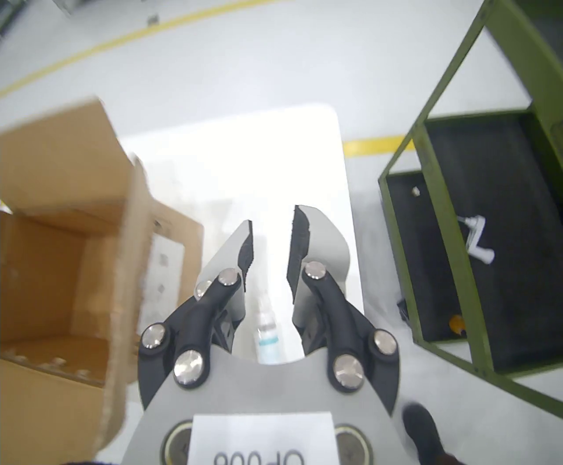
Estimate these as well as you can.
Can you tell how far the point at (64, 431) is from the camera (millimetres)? Approximately 192 mm.
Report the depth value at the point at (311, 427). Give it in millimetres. Its depth is about 47 mm.
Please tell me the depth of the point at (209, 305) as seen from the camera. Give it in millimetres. That's 77 mm.
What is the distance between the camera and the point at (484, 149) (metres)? It's 0.532 m away.
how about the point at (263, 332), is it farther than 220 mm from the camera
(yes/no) yes
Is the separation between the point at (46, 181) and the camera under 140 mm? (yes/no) no
